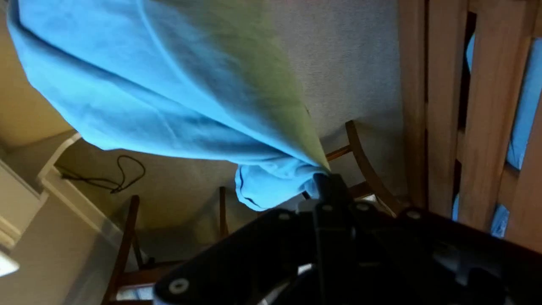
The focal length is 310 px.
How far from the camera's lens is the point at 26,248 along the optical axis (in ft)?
3.426

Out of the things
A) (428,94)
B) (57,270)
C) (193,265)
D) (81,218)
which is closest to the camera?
(193,265)

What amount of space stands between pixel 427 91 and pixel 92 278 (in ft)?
4.868

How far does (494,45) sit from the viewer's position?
68.7 cm

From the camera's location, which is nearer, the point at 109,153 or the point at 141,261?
the point at 109,153

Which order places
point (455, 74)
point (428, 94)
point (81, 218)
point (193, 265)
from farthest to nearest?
point (81, 218)
point (428, 94)
point (455, 74)
point (193, 265)

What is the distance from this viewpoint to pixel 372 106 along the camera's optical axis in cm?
129.0

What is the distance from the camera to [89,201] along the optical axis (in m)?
1.372

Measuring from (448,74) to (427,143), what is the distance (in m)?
0.394

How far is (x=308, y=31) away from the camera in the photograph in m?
1.075

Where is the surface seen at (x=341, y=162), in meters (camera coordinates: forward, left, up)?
(1.433, -0.316, -0.037)

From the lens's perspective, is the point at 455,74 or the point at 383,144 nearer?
the point at 455,74

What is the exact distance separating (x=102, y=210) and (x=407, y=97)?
1398mm

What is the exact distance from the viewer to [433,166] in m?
1.203

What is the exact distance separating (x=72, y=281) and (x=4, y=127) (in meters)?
0.605

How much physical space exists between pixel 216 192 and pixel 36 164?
0.687 meters

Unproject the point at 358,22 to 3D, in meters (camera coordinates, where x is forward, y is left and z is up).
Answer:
(1.080, -0.297, 0.460)

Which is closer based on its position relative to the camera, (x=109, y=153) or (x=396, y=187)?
(x=109, y=153)

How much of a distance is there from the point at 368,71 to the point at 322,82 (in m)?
0.181

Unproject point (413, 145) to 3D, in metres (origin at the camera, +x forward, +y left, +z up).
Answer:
(1.312, -0.591, 0.037)

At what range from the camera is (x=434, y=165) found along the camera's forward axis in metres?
1.192

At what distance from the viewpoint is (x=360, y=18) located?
42.25 inches

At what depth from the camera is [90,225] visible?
1.350 metres
